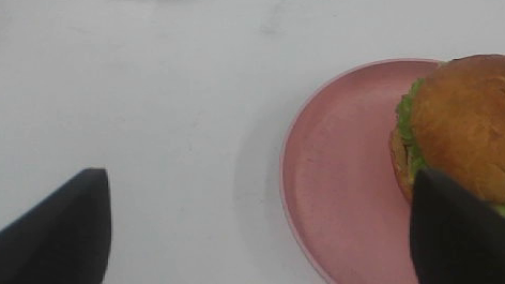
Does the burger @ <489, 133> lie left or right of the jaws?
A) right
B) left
A) right
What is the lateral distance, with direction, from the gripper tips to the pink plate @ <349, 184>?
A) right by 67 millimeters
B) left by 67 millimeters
A) right by 67 millimeters
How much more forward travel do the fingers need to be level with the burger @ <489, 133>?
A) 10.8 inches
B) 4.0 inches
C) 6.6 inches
C) 6.6 inches
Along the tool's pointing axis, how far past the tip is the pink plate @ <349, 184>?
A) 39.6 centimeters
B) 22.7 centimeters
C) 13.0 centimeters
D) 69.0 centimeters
B) 22.7 centimeters
